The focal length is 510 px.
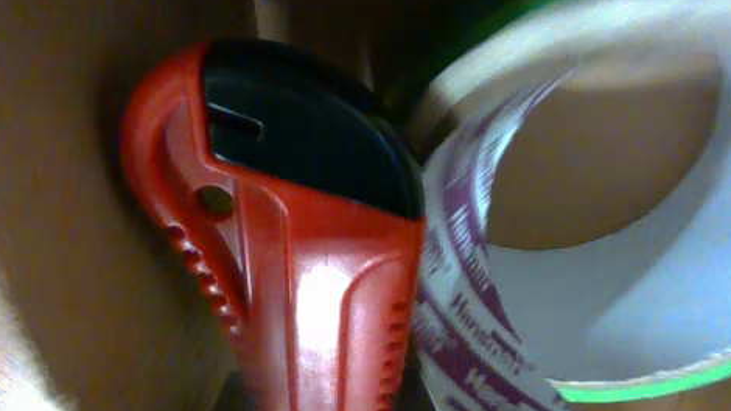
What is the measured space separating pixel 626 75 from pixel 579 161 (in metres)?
0.024

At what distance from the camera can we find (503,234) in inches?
5.98

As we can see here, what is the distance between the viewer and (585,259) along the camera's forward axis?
0.150 m

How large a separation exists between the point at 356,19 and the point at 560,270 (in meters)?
0.091

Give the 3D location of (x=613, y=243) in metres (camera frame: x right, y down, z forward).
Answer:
(0.070, 0.011, 0.148)

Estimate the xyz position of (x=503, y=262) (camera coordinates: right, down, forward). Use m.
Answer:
(0.040, 0.017, 0.152)

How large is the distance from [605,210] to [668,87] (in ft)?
0.116

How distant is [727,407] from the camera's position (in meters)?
0.182

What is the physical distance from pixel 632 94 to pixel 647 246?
0.042 m

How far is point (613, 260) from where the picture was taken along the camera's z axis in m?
0.147

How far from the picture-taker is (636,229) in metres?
0.146

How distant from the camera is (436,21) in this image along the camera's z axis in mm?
124

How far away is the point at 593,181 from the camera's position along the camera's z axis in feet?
0.469

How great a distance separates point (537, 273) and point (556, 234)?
12mm

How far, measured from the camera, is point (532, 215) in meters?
0.149

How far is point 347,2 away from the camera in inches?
4.84

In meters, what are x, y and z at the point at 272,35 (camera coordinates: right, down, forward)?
(-0.024, -0.044, 0.128)

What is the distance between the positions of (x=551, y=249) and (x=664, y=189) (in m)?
0.033
